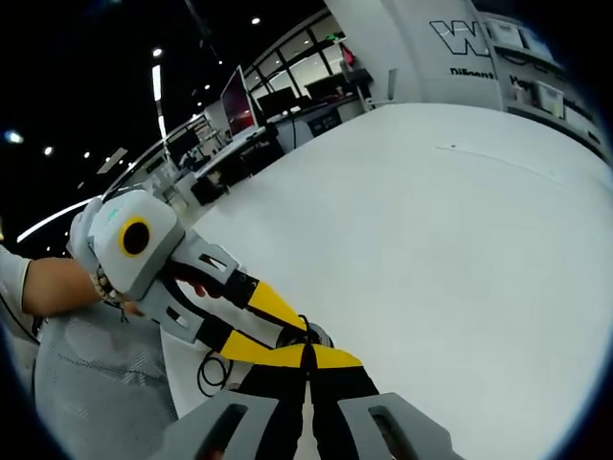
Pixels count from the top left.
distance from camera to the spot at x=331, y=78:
2.209 meters
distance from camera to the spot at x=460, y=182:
0.215 meters
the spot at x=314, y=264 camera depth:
0.217 meters
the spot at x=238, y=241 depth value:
0.318 meters
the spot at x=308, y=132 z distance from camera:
1.805 meters
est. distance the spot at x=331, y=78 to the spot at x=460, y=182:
3.072 meters
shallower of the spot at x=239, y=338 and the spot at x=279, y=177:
the spot at x=239, y=338
